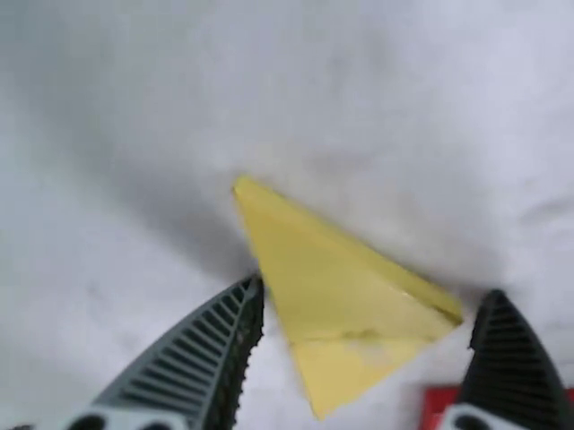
How far is the yellow triangle seen at (x=332, y=270) from me, looking through this camera? 10.4 centimeters
